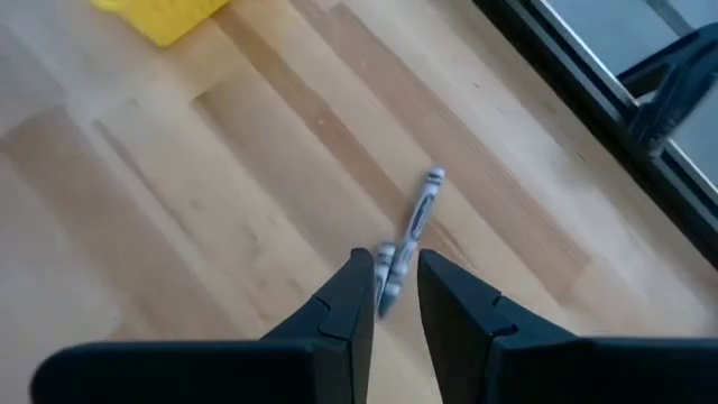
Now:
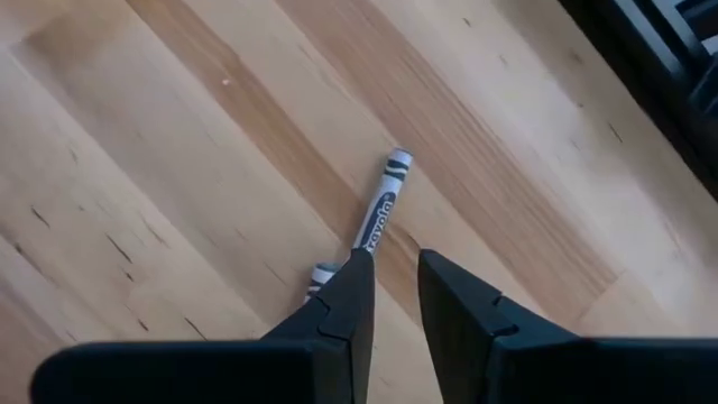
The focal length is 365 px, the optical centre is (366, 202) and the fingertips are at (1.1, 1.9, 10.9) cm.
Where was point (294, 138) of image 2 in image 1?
[364, 158]
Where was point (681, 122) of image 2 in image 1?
[628, 152]
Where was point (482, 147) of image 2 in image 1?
[491, 166]
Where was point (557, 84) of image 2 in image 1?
[539, 125]
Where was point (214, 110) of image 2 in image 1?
[313, 140]
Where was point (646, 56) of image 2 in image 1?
[594, 106]
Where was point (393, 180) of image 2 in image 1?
[432, 185]
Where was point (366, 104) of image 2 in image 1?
[412, 136]
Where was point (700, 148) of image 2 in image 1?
[640, 168]
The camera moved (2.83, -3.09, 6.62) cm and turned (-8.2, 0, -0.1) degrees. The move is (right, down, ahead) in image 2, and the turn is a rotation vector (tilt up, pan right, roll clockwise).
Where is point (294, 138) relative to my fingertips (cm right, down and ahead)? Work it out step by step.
Same point in image 1: (364, 158)
Lens distortion: small
Corrected for the turn = (364, 158) rotated by (8.2, 0, 0.1) degrees = (364, 104)
Shift in x = 364 - 294 = 70 px
Pixels from centre = 364 - 366 = -2 px
Depth = (focal length * move right - pixels from centre * move ahead) / shift = (365 * 2.83 - (-2) * 6.62) / 70 = (1032.95 - (-13.24)) / 70 = 1046.19 / 70 = 14.9 cm
Right of the camera = (x - centre x) * depth / focal length = (294 - 366) * 14.9 / 365 = -2.9 cm
Down from the camera = (y - centre y) * depth / focal length = (138 - 202) * 14.9 / 365 = -2.6 cm
From the fingertips = (right, down, depth) - fingertips = (-2.9, -2.6, 14.9) - (1.1, 1.9, 10.9) = (-4.0, -4.5, 4.0) cm
Is that point where the fingertips would close? no
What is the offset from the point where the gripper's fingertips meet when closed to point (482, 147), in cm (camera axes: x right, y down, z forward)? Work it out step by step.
Same point in image 1: (491, 166)
Lens distortion: small
Corrected for the turn = (491, 166) rotated by (8.2, 0, 0.1) degrees = (494, 112)
Shift in y = 112 - 147 = -35 px
Pixels from centre = 112 - 202 = -90 px
Depth = (focal length * move down - pixels from centre * move ahead) / shift = (365 * (-3.09) - (-90) * 6.62) / (-35) = (-1127.85 - (-595.8)) / (-35) = -532.05 / (-35) = 15.2 cm
Right of the camera = (x - centre x) * depth / focal length = (482 - 366) * 15.2 / 365 = 4.8 cm
Down from the camera = (y - centre y) * depth / focal length = (147 - 202) * 15.2 / 365 = -2.3 cm
From the fingertips = (right, down, depth) - fingertips = (4.8, -2.3, 15.2) - (1.1, 1.9, 10.9) = (3.7, -4.2, 4.3) cm
Is that point where the fingertips would close? no
